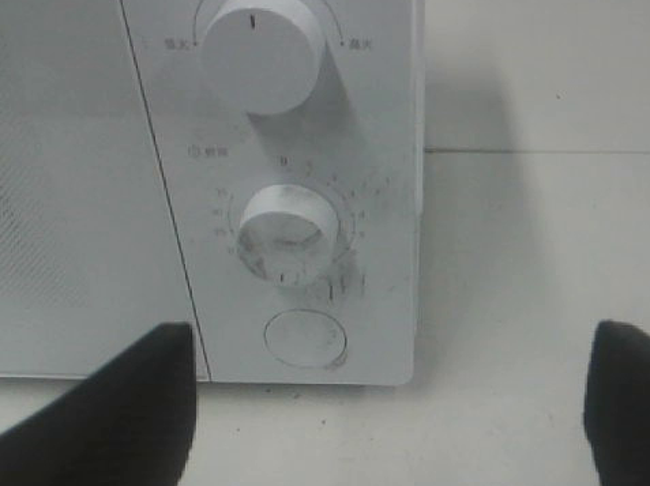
Operator: Tool frame: the dial @ <263, 40>'s up/down offset from the tool axis?
Robot: up: 42 millimeters
Operator: which one closer to gripper, the round button @ <305, 339> or the white microwave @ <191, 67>?
Robot: the white microwave
Operator: In this wrist-cam shot, is the dial @ <263, 40> right of the fingers?
Robot: nope
